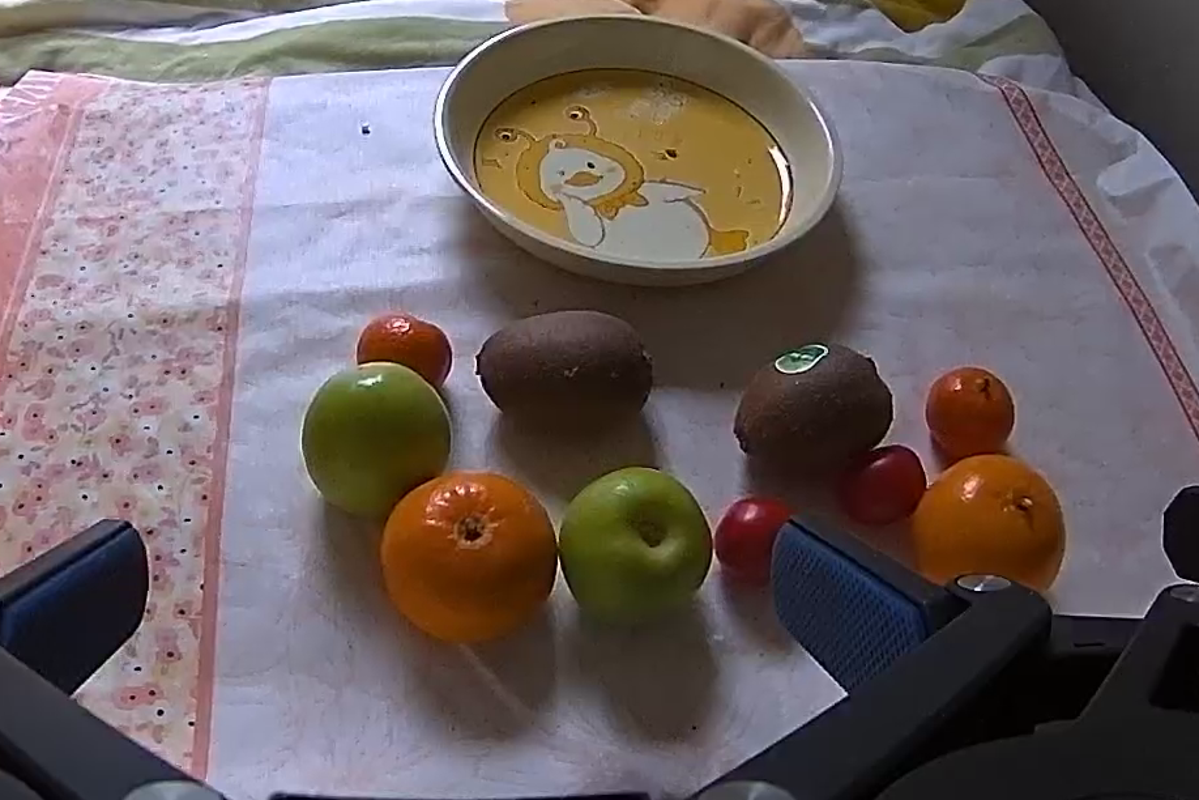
Of the bowl at pixel 521,56 and the tomato at pixel 883,486, which sits deeper in the scene?
bowl

What's the camera depth reading for the large orange at pixel 470,557? I need it in cm. Digits only.
30.5

How much is the width of the large orange at pixel 470,557? I need it in cm. Digits only.
5.8

Kindly provide the distance between the bowl at pixel 521,56 and the large orange at pixel 470,557. I need it in cm. Digits only.
30.8

